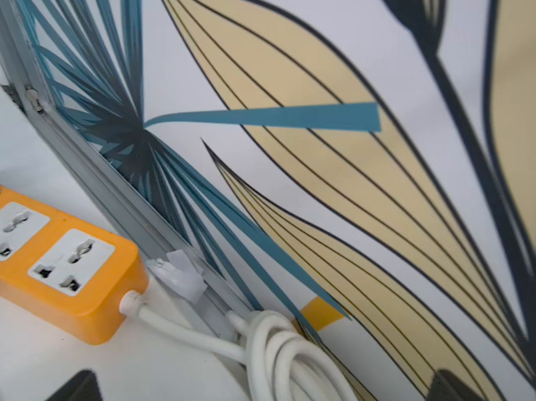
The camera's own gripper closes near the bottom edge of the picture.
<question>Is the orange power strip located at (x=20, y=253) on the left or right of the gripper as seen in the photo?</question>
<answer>Left</answer>
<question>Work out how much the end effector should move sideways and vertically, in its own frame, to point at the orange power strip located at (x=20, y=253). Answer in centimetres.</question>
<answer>14.2 centimetres left, 2.9 centimetres down</answer>
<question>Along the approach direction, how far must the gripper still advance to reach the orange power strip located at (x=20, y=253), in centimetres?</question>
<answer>About 9.9 centimetres</answer>
